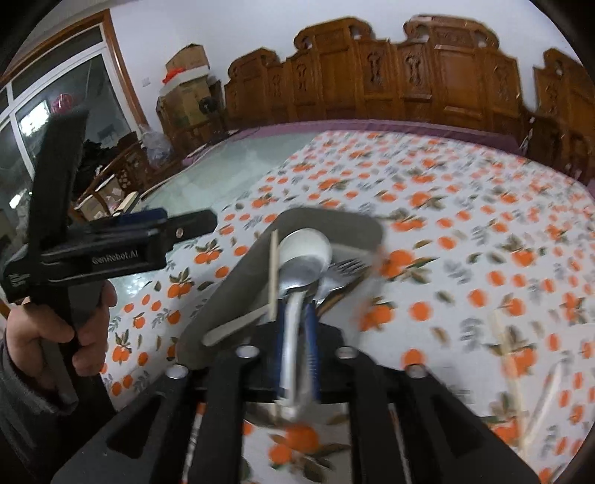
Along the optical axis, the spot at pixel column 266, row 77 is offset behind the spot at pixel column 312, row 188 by 2.9 ft.
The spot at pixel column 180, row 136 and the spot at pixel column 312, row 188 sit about 5.4 ft from each other.
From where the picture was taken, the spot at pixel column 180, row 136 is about 4.9 ft away.
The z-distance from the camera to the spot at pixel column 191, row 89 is 4.7 ft.
